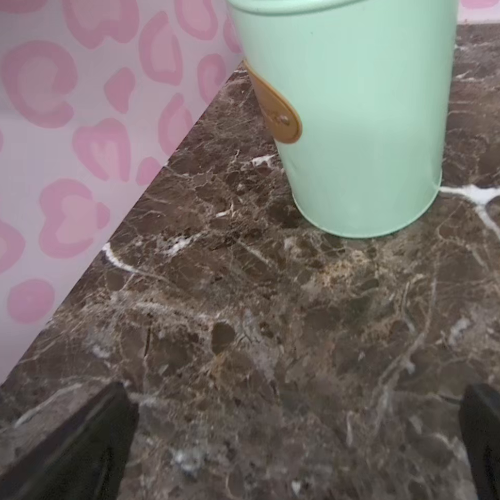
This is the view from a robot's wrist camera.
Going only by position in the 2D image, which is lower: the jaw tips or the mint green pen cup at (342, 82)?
The jaw tips.
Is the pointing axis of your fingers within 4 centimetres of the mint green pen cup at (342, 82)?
No.
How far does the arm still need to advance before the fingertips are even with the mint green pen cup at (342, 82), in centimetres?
8.5
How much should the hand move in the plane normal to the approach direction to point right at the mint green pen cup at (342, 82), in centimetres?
right by 1.8; up by 6.5
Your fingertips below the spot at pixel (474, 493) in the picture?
No.
